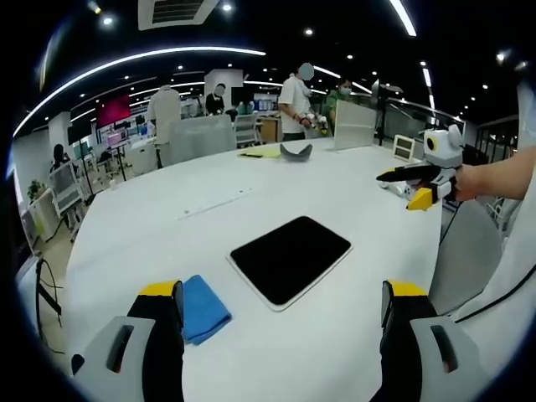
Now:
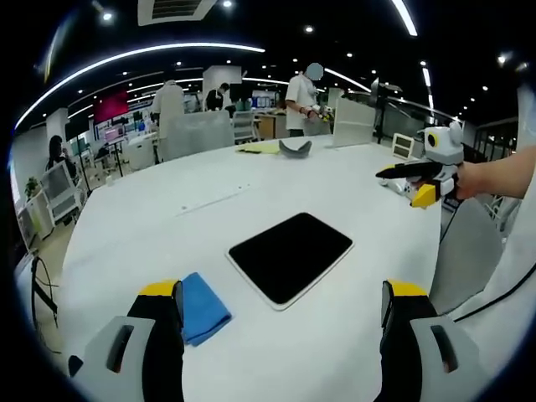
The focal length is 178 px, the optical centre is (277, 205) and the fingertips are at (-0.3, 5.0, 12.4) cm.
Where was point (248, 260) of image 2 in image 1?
[248, 262]
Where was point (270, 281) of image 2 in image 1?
[269, 283]
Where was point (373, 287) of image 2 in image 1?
[373, 288]
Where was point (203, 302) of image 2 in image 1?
[204, 302]
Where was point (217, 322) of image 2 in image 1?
[217, 322]
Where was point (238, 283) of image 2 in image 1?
[238, 285]
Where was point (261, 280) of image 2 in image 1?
[261, 282]
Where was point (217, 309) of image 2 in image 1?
[217, 309]
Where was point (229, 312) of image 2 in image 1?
[230, 313]
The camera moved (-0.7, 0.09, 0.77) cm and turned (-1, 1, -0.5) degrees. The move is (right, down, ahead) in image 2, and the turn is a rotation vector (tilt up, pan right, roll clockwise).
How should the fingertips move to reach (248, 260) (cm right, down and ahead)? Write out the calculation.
Same point in image 1: (248, 262)
Lens distortion: small
With the camera's turn undone = (248, 262) rotated by (1, -1, 0.5) degrees = (244, 258)
Shift in x = 244 - 248 = -4 px, too small to triangulate
Estimated depth ≈ 31.7 cm
Right of the camera ≈ -5.5 cm
Down from the camera ≈ 10.3 cm
From the fingertips = (right, down, depth) - fingertips = (-5.5, 10.3, 31.7) - (-0.3, 5.0, 12.4) = (-5.2, 5.3, 19.3) cm
Is that point where the fingertips would close? no
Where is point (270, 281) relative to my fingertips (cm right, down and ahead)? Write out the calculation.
Same point in image 1: (269, 283)
Lens distortion: small
With the camera's turn undone = (269, 283) rotated by (1, -1, 0.5) degrees = (265, 279)
Shift in x = 265 - 270 = -5 px, too small to triangulate
Estimated depth ≈ 28.0 cm
Right of the camera ≈ -1.3 cm
Down from the camera ≈ 13.0 cm
From the fingertips = (right, down, depth) - fingertips = (-1.3, 13.0, 28.0) - (-0.3, 5.0, 12.4) = (-1.0, 8.0, 15.6) cm
Is that point where the fingertips would close? no
